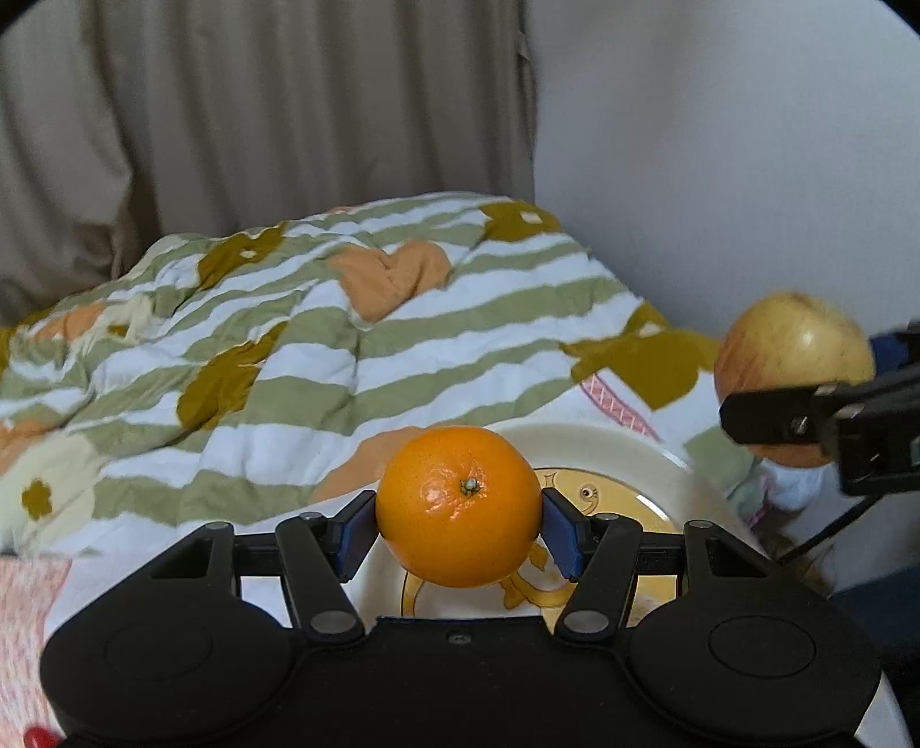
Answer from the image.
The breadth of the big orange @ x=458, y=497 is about 5.3 centimetres.
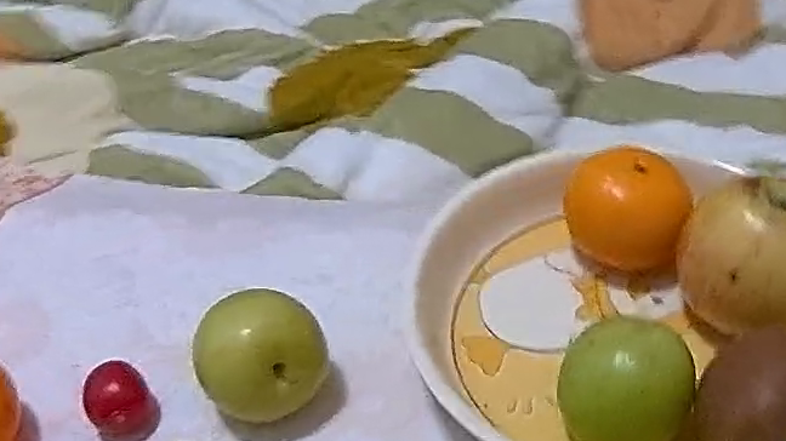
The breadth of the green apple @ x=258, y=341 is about 5.4 centimetres.
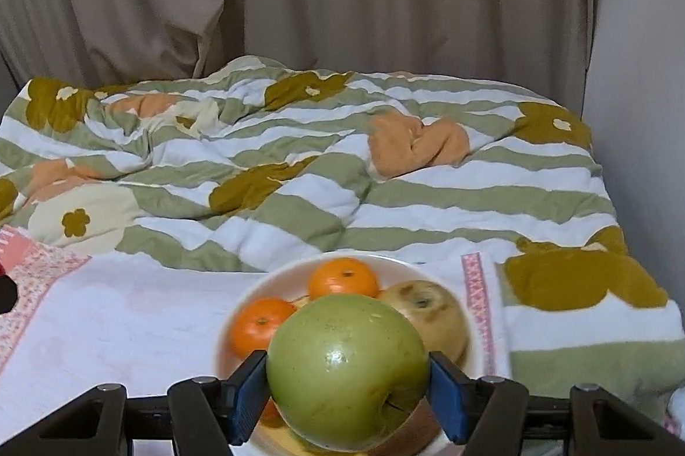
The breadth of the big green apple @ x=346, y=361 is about 4.7 centimetres.
